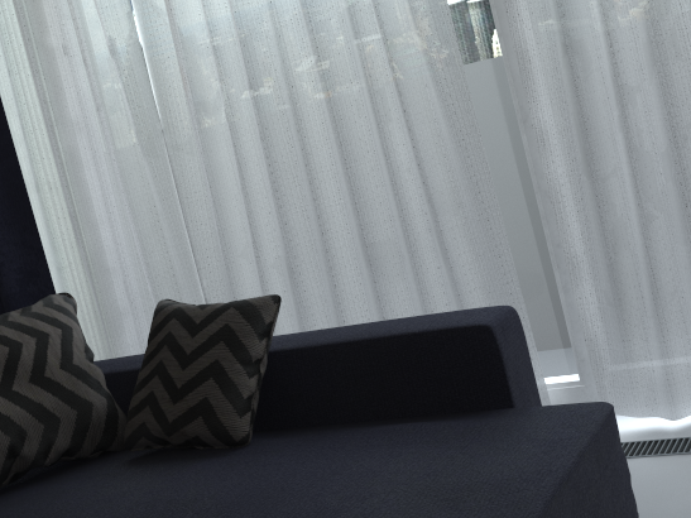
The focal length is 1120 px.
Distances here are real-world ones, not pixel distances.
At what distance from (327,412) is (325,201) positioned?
0.84 meters

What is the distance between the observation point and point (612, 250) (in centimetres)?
302

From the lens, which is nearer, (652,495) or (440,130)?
(652,495)

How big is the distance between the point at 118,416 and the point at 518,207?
4.18 ft

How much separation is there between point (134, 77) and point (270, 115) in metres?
0.55

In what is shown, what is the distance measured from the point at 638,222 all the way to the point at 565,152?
0.28 meters

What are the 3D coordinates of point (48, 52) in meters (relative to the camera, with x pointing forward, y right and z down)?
(3.90, -1.03, -0.72)

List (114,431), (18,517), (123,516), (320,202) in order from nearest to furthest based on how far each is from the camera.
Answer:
(123,516) < (18,517) < (114,431) < (320,202)

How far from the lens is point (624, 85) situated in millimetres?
2916

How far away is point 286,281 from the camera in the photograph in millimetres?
3693

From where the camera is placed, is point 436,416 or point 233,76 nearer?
point 436,416

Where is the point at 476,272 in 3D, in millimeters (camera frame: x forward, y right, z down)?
(3334, 392, 39)

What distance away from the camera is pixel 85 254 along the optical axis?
3977 millimetres

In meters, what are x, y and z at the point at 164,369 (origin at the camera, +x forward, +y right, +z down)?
(2.93, -0.46, 0.27)

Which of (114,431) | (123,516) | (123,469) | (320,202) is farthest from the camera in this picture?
(320,202)

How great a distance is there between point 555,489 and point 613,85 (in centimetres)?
125

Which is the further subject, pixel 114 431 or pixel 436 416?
pixel 114 431

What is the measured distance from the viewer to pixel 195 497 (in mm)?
2478

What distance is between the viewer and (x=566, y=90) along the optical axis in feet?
9.93

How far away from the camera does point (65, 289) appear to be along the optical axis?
4107 millimetres

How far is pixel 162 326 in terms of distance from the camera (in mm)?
3023

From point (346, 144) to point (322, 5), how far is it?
16.9 inches

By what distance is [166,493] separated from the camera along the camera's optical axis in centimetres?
255
